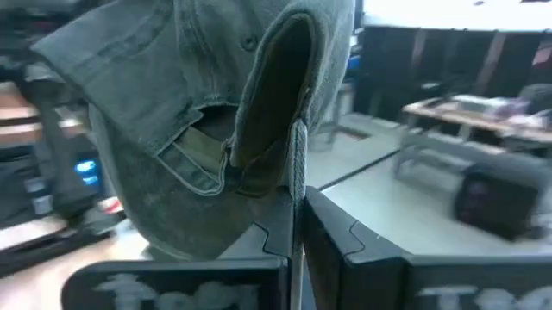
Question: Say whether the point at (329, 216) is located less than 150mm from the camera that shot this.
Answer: yes

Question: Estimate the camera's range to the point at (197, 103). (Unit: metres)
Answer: 0.168m

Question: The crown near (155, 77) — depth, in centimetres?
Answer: 16.4cm

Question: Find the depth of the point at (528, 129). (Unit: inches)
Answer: 85.3in

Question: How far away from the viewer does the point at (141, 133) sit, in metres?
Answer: 0.161m

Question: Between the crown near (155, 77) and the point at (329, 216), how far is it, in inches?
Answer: 5.4in

